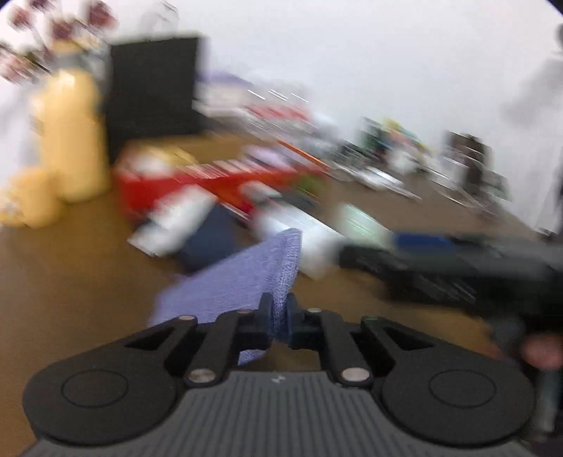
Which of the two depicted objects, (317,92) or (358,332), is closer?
(358,332)

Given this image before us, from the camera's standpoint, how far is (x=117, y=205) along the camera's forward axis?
1.259ft

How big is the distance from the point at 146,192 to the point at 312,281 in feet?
0.830

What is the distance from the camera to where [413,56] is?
725 millimetres

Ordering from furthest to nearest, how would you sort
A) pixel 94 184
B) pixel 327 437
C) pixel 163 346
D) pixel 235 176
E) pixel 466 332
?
pixel 94 184, pixel 235 176, pixel 466 332, pixel 163 346, pixel 327 437

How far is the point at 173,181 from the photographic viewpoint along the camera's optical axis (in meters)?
0.338

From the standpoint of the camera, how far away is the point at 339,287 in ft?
0.919

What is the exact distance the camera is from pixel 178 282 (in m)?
0.258

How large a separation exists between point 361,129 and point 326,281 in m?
0.728

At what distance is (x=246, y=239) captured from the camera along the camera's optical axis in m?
0.338

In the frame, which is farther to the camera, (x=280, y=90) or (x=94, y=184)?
(x=280, y=90)

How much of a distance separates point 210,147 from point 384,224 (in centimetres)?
39.2

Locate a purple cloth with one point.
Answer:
(246, 277)

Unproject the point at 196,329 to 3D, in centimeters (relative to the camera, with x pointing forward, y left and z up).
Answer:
(8.9, 3.1, -3.5)

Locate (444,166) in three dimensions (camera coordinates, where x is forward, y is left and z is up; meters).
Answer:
(0.715, -0.535, 0.224)

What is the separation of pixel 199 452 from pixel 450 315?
0.308 metres

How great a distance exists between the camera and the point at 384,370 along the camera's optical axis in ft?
0.219

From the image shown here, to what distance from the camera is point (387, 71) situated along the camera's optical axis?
736mm
